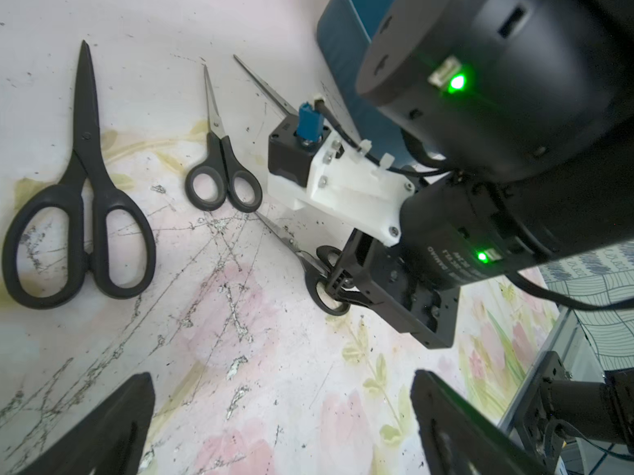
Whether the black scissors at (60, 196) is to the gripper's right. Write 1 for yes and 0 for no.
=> 0
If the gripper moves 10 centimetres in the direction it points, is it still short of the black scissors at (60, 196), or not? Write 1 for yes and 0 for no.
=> 0
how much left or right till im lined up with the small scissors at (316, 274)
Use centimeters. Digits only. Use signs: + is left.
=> -3.1
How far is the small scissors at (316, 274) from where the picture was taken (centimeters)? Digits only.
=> 24.7
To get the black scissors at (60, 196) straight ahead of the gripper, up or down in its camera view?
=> up
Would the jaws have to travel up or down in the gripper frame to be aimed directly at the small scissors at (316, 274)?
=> down
